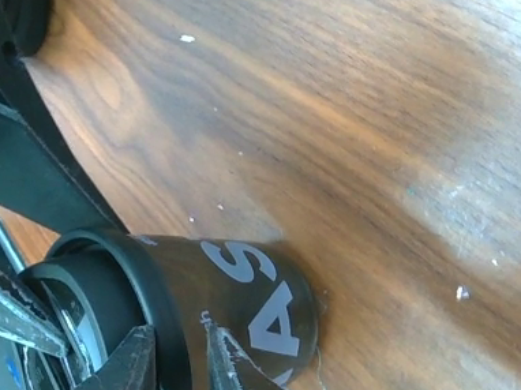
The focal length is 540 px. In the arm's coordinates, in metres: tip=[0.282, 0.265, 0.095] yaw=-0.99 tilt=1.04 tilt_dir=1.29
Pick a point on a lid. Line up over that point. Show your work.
Lid: at (157, 293)
Going straight down, the gripper lands at: (189, 334)
Gap right in the image ~ -0.008 m
Gap up in the image ~ 0.011 m
Image right, in the arm's axes = (cos(yaw), sin(yaw)) = (cos(-0.99), sin(-0.99)) = (0.549, -0.836)
Image up, in the arm's axes = (-sin(yaw), cos(yaw)) = (0.836, 0.549)
Move = gap right * image right + gap up * image up = -0.008 * (0.549, -0.836) + 0.011 * (0.836, 0.549) = (0.005, 0.013) m
Goal = tip + move = (0.282, 0.265) + (0.005, 0.013) = (0.287, 0.278) m
Length of the move = sqrt(0.005**2 + 0.013**2) = 0.014 m
Lined up to begin with (within 0.02 m)? 0.014 < 0.02, so yes
